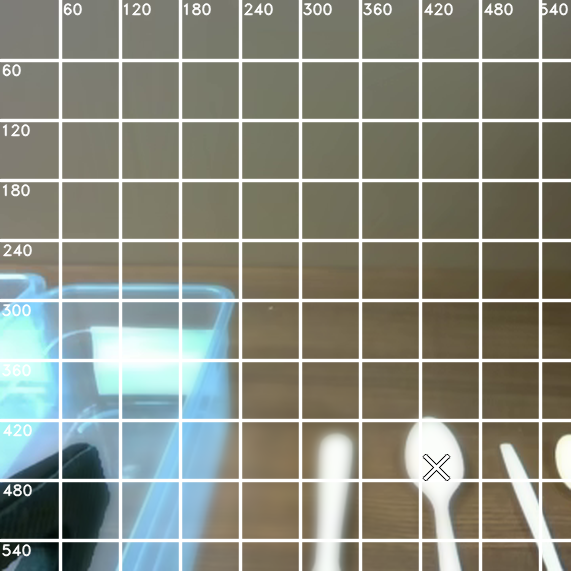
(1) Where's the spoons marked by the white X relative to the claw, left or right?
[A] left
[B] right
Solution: B
